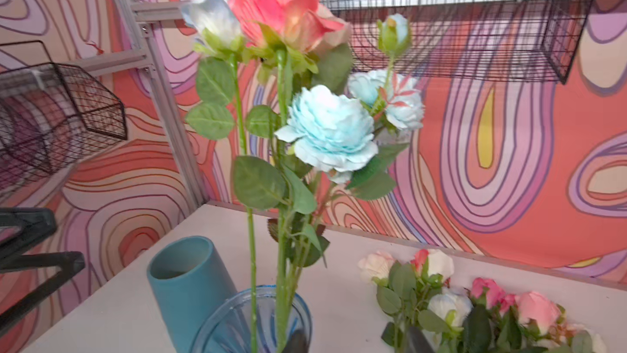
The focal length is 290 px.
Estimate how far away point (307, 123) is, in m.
0.20
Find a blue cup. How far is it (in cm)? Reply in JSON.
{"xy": [190, 281], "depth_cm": 31.4}
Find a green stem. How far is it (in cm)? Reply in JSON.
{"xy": [233, 57], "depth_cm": 27.4}
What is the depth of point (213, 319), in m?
0.26
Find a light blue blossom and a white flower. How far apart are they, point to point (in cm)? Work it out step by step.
Light blue blossom: at (329, 129), depth: about 19.7 cm
White flower: at (374, 267), depth: about 53.3 cm
Gap across the image: about 19.4 cm
Depth gap = 53.3 - 19.7 = 33.6 cm
Distance = sqrt(gap across the image^2 + depth gap^2) = sqrt(19.4^2 + 33.6^2) = 38.8 cm
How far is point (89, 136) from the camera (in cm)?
59.0
